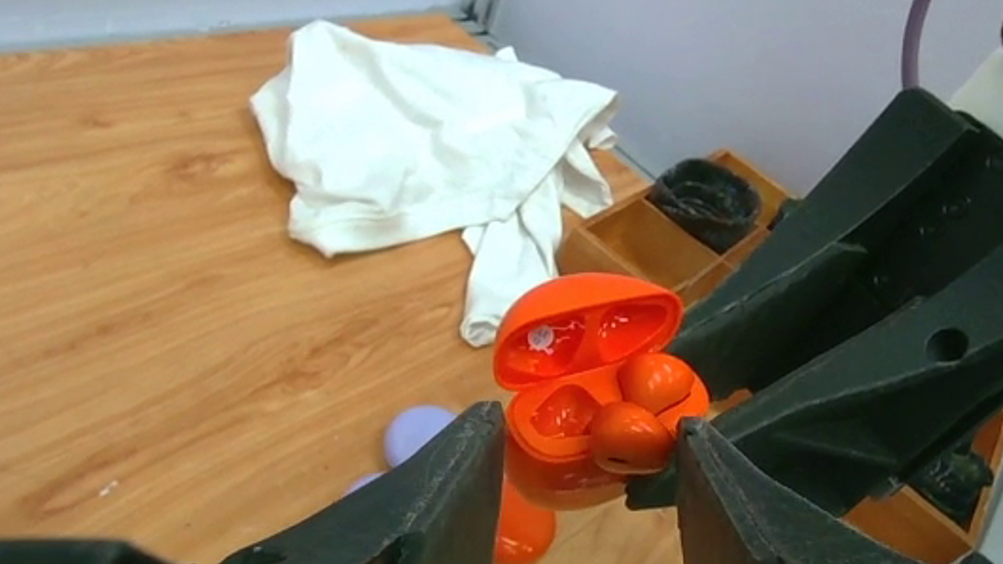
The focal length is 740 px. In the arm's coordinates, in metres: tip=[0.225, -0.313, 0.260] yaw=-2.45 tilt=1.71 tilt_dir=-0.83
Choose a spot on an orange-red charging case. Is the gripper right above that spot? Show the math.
Orange-red charging case: at (566, 337)
Spot straight below the gripper: (564, 464)
Error right in the image ~ -0.006 m
Error up in the image ~ 0.021 m
Image right, in the arm's axes = (cos(yaw), sin(yaw)) = (cos(-2.45), sin(-2.45)) = (-0.770, -0.638)
Image up, in the arm's axes = (-sin(yaw), cos(yaw)) = (0.638, -0.770)
Move = error right * image right + error up * image up = -0.006 * (-0.770, -0.638) + 0.021 * (0.638, -0.770) = (0.018, -0.012) m
New position = tip + move = (0.225, -0.313) + (0.018, -0.012) = (0.243, -0.325) m
Length of the move = sqrt(0.018**2 + (-0.012)**2) = 0.022 m
Lined up (within 0.02 m)? 0.022 >= 0.02, so no
